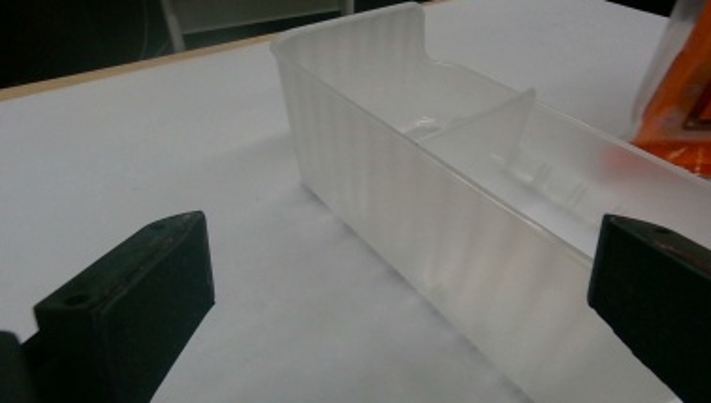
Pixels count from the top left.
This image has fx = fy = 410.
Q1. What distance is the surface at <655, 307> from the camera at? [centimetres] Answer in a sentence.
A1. The distance from the camera to the surface at <655, 307> is 7.5 centimetres.

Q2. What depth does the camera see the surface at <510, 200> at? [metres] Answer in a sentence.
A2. The distance between the lens and the surface at <510, 200> is 0.267 metres.

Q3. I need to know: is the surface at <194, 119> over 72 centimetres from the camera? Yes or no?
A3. No

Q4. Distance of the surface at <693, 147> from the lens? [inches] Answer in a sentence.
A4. The camera is separated from the surface at <693, 147> by 10.9 inches.

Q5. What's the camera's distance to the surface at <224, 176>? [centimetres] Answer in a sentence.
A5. Seen from the camera, the surface at <224, 176> lies at a depth of 28.1 centimetres.

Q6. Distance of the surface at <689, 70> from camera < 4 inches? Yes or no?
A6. No

